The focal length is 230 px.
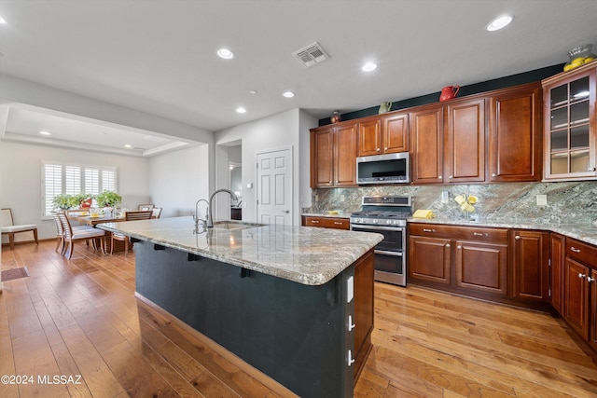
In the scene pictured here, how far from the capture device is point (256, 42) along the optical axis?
2.21m

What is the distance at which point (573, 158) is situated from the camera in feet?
7.39

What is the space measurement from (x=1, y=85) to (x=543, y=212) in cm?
657

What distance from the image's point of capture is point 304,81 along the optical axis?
298 centimetres

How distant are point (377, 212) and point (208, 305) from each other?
2.57m

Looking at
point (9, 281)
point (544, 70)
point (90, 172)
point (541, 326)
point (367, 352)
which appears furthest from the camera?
point (90, 172)

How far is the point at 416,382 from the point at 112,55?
393 cm

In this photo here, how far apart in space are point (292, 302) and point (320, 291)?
220mm

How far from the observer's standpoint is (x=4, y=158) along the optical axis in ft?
18.1

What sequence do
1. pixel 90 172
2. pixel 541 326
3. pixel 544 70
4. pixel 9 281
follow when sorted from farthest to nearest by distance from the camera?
1. pixel 90 172
2. pixel 9 281
3. pixel 544 70
4. pixel 541 326

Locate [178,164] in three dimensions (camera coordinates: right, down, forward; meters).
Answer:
(-3.66, -1.05, 6.99)

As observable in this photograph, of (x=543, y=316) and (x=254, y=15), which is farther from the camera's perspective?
(x=543, y=316)

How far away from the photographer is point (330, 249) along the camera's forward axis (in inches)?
52.1

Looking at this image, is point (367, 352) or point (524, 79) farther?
point (524, 79)

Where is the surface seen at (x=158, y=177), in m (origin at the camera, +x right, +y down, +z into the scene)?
(-4.70, -0.72, 7.67)

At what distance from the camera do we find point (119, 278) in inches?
132

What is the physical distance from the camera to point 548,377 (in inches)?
59.8

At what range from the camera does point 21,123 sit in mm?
4613

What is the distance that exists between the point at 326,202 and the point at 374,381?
3.02 meters

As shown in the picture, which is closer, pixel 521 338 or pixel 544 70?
pixel 521 338

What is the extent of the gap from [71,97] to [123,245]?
3019mm

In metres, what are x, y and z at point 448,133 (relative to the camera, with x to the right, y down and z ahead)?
(1.96, -0.85, 3.00)

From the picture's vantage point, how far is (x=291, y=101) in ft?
11.8
